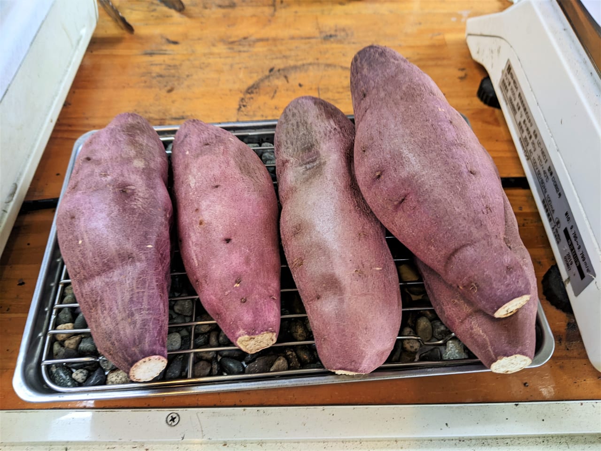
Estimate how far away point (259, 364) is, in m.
0.276
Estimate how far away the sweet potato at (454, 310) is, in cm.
25.1
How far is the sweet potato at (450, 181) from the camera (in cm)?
24.7
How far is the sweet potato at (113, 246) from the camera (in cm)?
26.2
